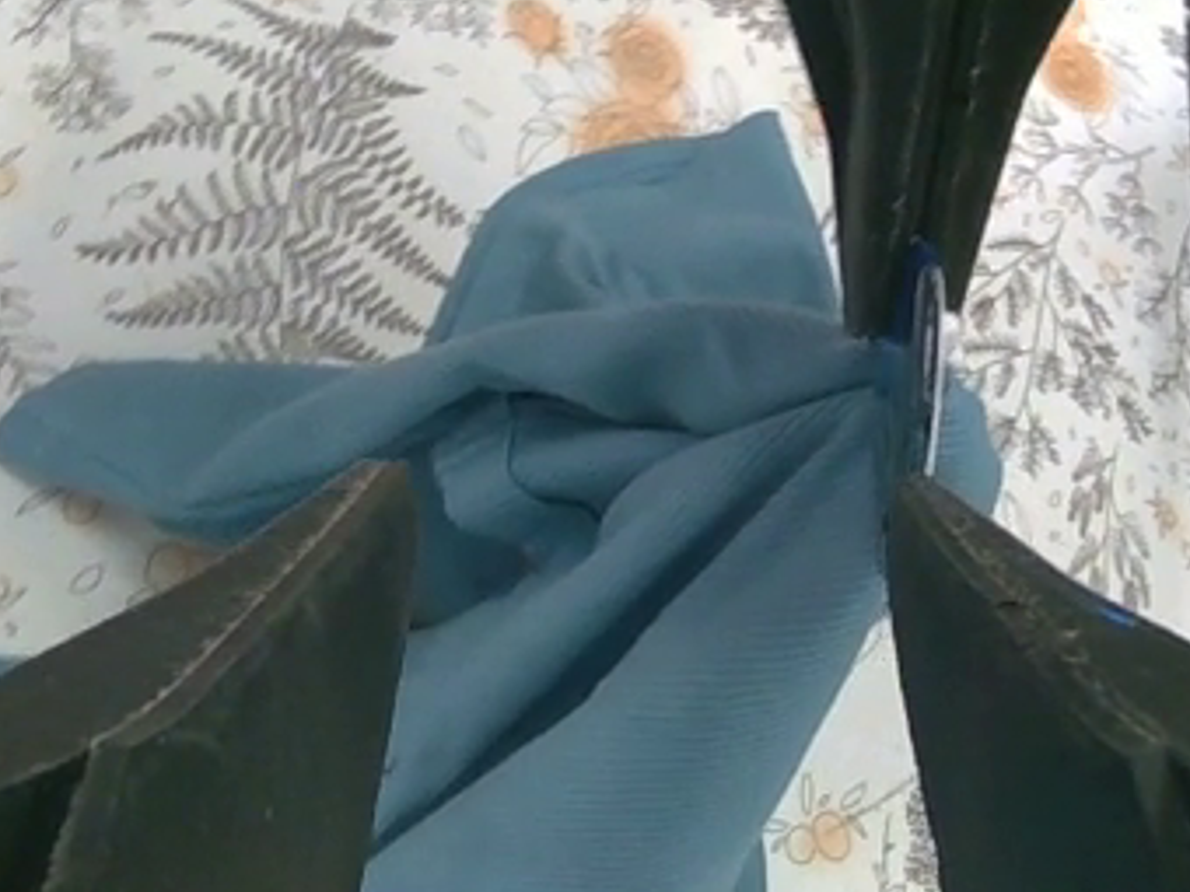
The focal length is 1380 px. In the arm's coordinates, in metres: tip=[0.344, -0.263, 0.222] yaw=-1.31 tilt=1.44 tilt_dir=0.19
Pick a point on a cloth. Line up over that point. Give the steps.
Cloth: at (642, 425)
Spot straight below the gripper: (272, 835)
Offset right in the picture ≈ 0.032 m
Offset up in the picture ≈ 0.050 m
Picture right, in the arm's axes = (cos(yaw), sin(yaw)) = (cos(-1.31), sin(-1.31)) = (0.258, -0.966)
Picture up, in the arm's axes = (-sin(yaw), cos(yaw)) = (0.966, 0.258)
Move = offset right × picture right + offset up × picture up = 0.032 × (0.258, -0.966) + 0.050 × (0.966, 0.258) = (0.057, -0.018) m
Goal = tip + move = (0.344, -0.263) + (0.057, -0.018) = (0.401, -0.281) m
Length of the move = √(0.057² + (-0.018)²) = 0.060 m
Lined up before the move (within 0.02 m)? 0.060 ≥ 0.02, so no
